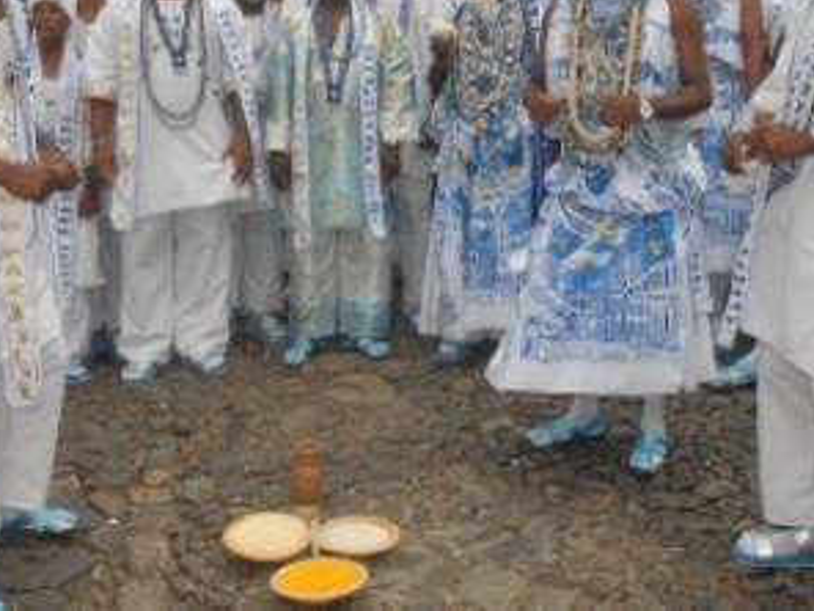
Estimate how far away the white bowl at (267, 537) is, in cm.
406.2
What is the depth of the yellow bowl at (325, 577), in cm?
374.4
